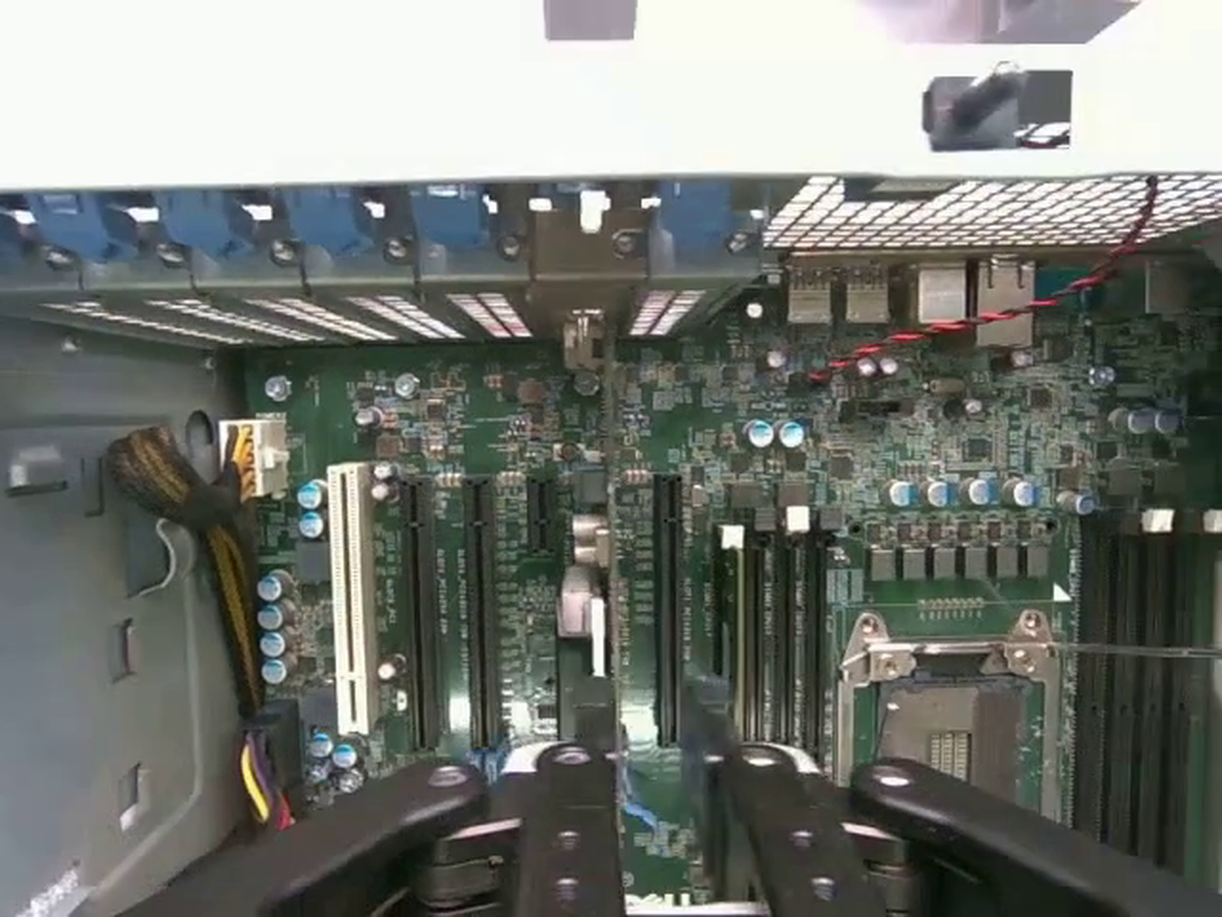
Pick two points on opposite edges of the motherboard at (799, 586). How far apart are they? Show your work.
Physical span ≈ 28.0 cm
Edge pixels: (260, 646), (1107, 553)
Apparent span = sqrt((1107 - 260)^2 + (646 - 553)^2) = 852 px
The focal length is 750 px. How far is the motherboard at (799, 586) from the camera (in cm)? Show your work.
Depth = focal length * physical span / apparent span = 750 * 28.0 / 852 = 24.6 cm
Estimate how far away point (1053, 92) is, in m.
0.095
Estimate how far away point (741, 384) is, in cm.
24.5
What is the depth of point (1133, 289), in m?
0.228
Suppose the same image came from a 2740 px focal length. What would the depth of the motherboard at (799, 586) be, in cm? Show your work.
Depth = focal length * physical span / apparent span = 2740 * 28.0 / 852 = 90.0 cm
